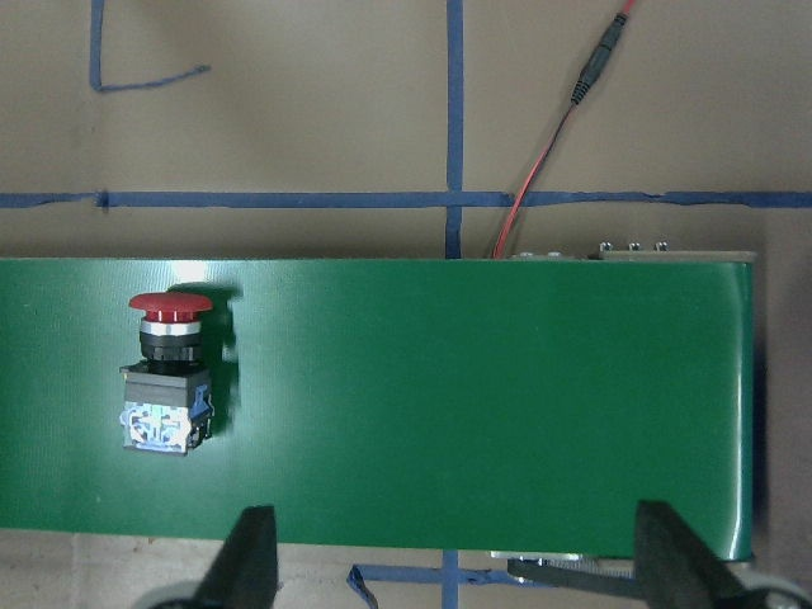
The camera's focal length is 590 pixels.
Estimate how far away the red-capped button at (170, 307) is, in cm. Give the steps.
Physical size ≈ 3.7 cm
Edge pixels: (132, 307), (212, 307)
Size in pixels = 212 − 132 = 80 px
Depth = focal length × physical size ÷ size in pixels = 590 × 3.7 ÷ 80 = 27.3 cm
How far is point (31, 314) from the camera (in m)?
0.308
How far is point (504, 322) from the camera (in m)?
0.288
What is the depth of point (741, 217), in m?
0.348
